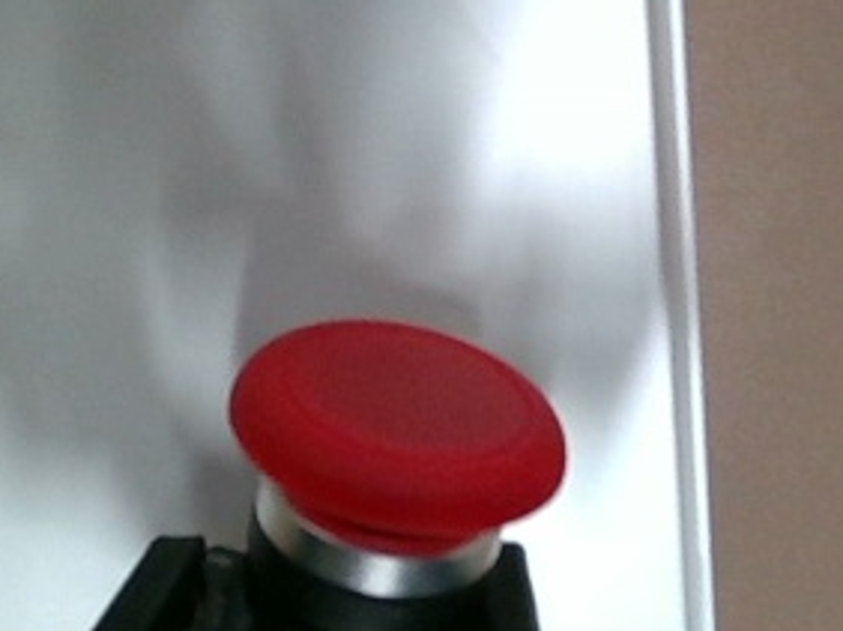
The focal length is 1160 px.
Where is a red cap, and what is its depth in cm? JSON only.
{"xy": [399, 438], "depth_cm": 12.8}
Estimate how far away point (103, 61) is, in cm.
17.1
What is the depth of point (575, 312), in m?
0.191
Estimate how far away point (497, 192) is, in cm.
18.3
